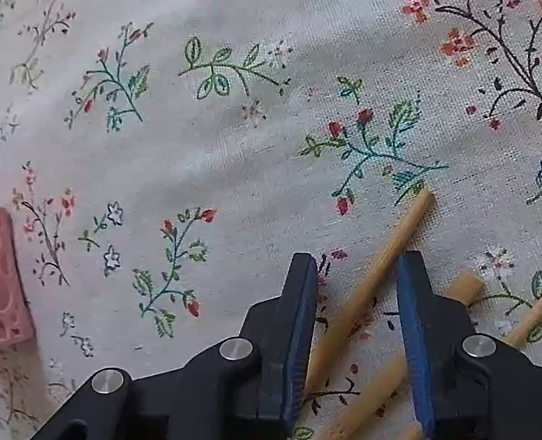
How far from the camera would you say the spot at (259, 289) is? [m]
0.144 m.
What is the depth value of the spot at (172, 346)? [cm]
16.0 cm.
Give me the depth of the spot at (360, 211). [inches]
5.1 in.
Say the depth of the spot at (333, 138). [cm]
13.1 cm.
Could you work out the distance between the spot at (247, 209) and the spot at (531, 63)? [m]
0.103 m.
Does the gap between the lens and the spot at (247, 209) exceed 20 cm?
No.
